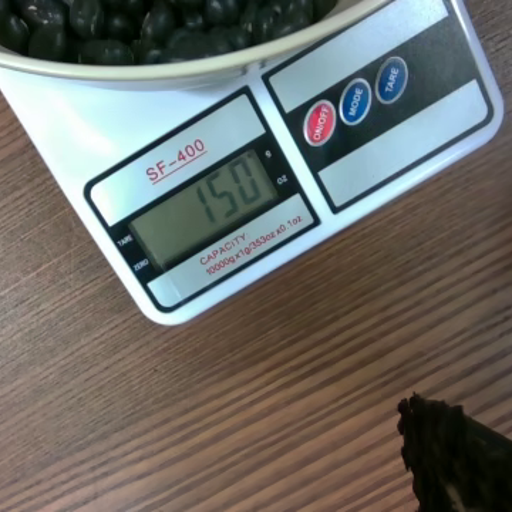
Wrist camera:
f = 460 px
The scale at 369,128 is positioned to the gripper's right.
The bowl at 169,71 is located 6.8 centimeters from the end effector's fingertips.
To line the gripper up with the scale at 369,128 in its own frame, it must move 4.1 centimeters up.
